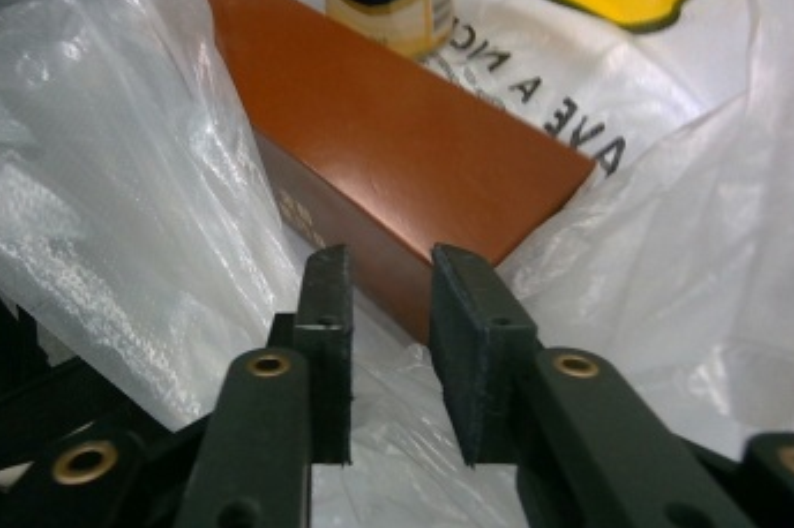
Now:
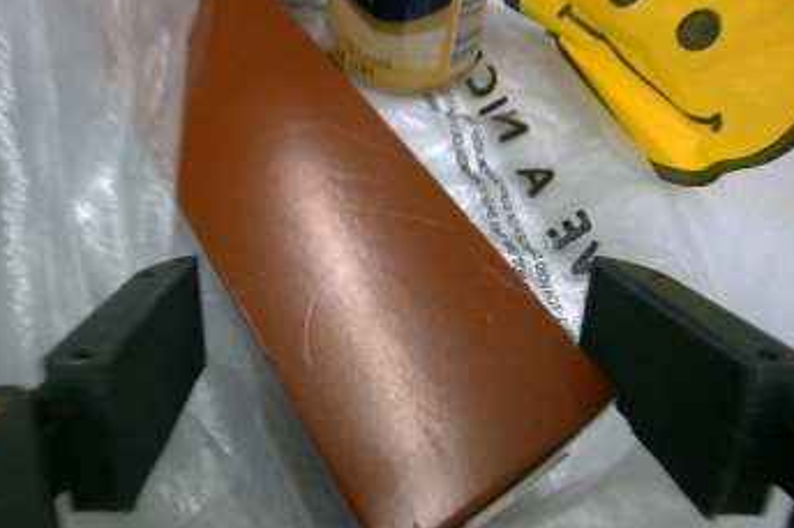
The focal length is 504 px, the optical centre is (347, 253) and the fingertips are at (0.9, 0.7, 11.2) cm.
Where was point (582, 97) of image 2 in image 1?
[548, 17]
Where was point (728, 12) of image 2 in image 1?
out of view
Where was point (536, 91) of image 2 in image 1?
[510, 25]
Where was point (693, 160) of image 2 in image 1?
[659, 7]
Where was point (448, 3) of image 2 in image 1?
out of view
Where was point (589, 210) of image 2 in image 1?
[574, 94]
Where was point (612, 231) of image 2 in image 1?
[596, 101]
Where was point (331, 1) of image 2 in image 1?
[329, 4]
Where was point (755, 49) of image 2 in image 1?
out of view
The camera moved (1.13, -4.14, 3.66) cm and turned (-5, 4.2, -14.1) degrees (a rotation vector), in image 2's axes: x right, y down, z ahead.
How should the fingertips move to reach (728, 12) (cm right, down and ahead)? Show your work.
Match in image 1: out of view, so can't triangulate
Depth by eye ≈ 14.2 cm
Right of the camera ≈ 10.9 cm
Down from the camera ≈ -6.9 cm
From the fingertips = (right, down, depth) - fingertips = (10.9, -6.9, 14.2) - (0.9, 0.7, 11.2) = (10.0, -7.6, 3.0) cm
If I closed now, would that point be between the fingertips? no
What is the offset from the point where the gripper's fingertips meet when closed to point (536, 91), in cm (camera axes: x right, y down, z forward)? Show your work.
Match in image 1: (510, 25)
Lens distortion: small
Without the rotation = (510, 25) rotated by (5, -4.2, 14.1) degrees = (532, 20)
Parallax in y = 20 - 91 = -71 px
Pixels from centre = 20 - 253 = -233 px
Depth = (focal length × move down - pixels from centre × move ahead) / parallax = (504 × (-4.14) - (-233) × 3.66) / (-71) = (-2086.56 - (-852.78)) / (-71) = -1233.78 / (-71) = 17.4 cm
Right of the camera = (x - centre x) × depth / focal length = (536 - 347) × 17.4 / 504 = 6.5 cm
Down from the camera = (y - centre y) × depth / focal length = (91 - 253) × 17.4 / 504 = -5.6 cm
From the fingertips = (right, down, depth) - fingertips = (6.5, -5.6, 17.4) - (0.9, 0.7, 11.2) = (5.6, -6.3, 6.2) cm
If I closed now, would that point be between the fingertips? no
